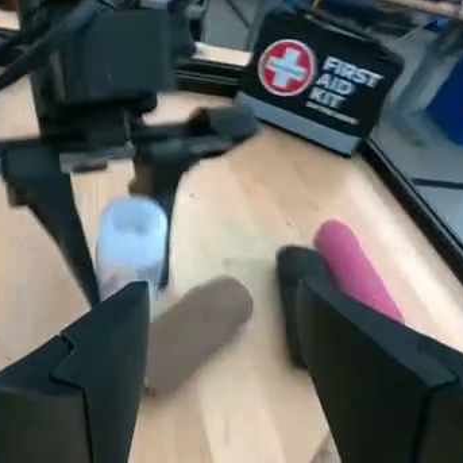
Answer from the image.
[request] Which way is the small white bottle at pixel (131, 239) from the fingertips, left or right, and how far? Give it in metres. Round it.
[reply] 0.03 left
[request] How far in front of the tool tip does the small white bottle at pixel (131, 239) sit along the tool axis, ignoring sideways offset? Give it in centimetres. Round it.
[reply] 6
